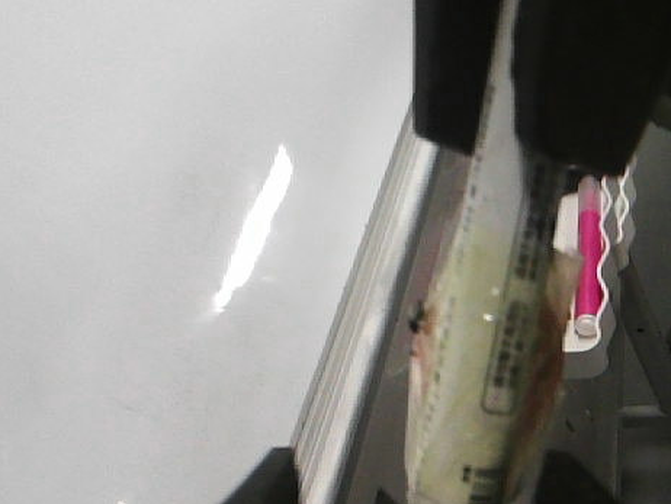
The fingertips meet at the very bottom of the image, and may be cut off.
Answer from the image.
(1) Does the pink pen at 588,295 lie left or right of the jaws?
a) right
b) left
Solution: a) right
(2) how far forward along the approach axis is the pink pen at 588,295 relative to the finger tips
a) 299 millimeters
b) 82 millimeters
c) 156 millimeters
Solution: a) 299 millimeters
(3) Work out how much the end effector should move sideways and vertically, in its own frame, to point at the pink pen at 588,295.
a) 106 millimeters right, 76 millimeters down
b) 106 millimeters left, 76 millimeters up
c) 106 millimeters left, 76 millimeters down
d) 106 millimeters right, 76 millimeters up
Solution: a) 106 millimeters right, 76 millimeters down
